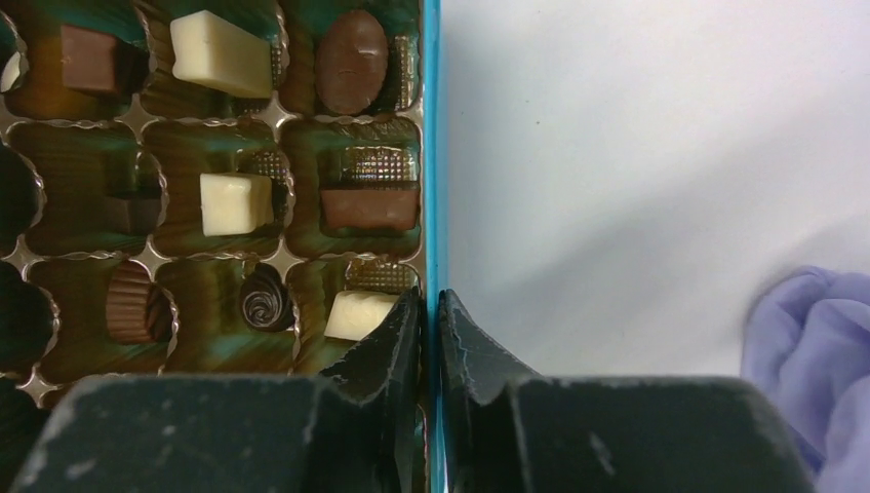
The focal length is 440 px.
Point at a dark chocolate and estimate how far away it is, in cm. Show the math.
Position in the image: (352, 51)
Endpoints: (315, 62), (387, 62)
Size in the image = 387 - 315 = 72 px
True size ≈ 2.6 cm
Distance from the camera = focal length · true size / size in the image = 440 · 2.6 / 72 = 15.9 cm
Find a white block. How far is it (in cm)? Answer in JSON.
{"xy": [222, 55], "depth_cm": 14.8}
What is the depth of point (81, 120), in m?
0.146
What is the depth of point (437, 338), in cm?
9.8
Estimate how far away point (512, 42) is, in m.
0.176
